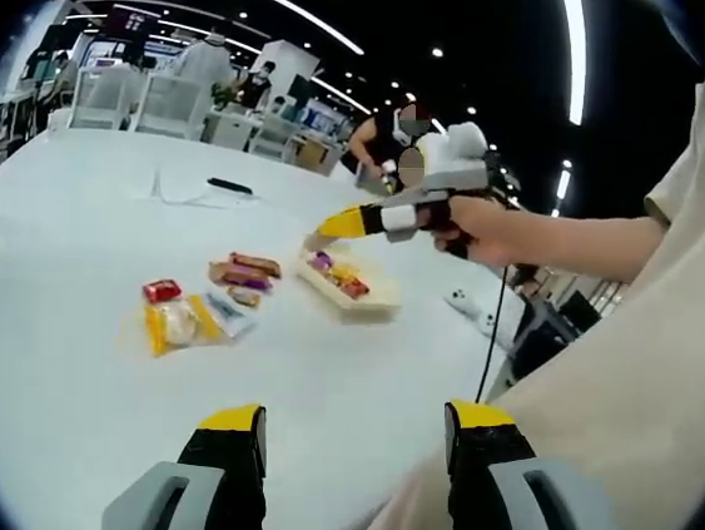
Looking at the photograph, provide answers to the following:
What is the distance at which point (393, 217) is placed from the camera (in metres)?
0.251

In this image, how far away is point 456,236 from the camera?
0.920ft

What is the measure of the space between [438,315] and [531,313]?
2961 mm

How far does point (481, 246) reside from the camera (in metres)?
0.263

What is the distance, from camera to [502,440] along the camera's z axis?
0.065 metres

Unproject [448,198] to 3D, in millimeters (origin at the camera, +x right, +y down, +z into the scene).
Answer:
(96, -68, 249)

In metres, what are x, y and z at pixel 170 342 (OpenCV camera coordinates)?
(-0.169, 0.069, 0.197)

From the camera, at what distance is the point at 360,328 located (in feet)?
1.265

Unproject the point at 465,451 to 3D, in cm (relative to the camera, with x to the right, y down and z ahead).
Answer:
(3.7, 6.0, 6.5)

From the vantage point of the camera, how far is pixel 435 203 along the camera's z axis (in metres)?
0.248

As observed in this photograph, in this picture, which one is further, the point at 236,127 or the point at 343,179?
the point at 236,127

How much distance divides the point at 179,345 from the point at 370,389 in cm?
21.7

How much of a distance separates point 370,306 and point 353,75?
598.2 cm

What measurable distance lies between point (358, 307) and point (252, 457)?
32.9cm

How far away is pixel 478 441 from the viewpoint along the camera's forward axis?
67 millimetres

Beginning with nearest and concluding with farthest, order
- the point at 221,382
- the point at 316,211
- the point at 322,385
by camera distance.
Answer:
the point at 221,382 → the point at 322,385 → the point at 316,211

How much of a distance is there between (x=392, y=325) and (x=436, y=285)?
36.4 cm

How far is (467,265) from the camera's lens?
136.1 cm

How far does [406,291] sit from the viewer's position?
1.963ft

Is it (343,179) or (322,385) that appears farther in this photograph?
(343,179)

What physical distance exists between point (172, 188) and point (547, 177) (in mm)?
5489

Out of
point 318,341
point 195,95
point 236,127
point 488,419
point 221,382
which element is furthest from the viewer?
point 236,127

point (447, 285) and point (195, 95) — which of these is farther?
point (195, 95)
